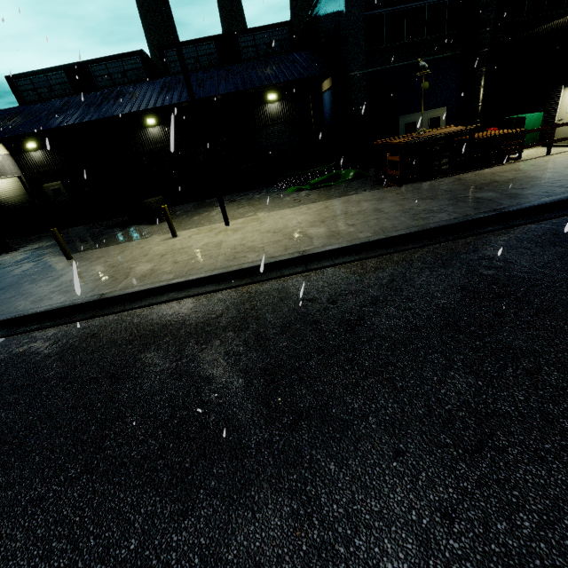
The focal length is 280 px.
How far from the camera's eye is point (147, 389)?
416 centimetres

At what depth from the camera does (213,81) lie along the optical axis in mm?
18656

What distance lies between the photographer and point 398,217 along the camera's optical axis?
26.6 feet

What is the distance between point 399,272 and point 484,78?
56.4 ft

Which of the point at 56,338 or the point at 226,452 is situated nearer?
the point at 226,452

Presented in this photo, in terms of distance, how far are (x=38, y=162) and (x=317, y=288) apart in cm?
2757

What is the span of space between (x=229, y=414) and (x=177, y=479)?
83 cm

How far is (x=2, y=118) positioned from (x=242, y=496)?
28.1m

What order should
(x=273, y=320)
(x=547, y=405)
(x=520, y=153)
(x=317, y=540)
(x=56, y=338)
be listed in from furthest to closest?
(x=520, y=153)
(x=56, y=338)
(x=273, y=320)
(x=547, y=405)
(x=317, y=540)

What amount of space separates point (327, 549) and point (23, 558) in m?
2.71

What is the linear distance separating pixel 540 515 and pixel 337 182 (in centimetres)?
1486

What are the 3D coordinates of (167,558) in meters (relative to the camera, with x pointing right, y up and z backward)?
(-0.96, -2.27, -2.35)

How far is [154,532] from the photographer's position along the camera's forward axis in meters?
2.53

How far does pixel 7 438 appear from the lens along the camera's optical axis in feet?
12.5

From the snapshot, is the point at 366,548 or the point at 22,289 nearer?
the point at 366,548

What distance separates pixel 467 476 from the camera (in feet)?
8.13

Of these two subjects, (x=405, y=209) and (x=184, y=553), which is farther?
(x=405, y=209)

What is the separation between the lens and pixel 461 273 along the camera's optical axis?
5.39 m

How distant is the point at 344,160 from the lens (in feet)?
66.5

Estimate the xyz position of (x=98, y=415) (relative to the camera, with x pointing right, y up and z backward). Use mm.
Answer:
(-2526, -1799, -3877)

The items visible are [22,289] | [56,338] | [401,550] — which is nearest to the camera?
[401,550]

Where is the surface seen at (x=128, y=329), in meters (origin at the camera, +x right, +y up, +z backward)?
(-3.19, -0.93, -5.81)

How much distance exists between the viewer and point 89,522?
2.70 m
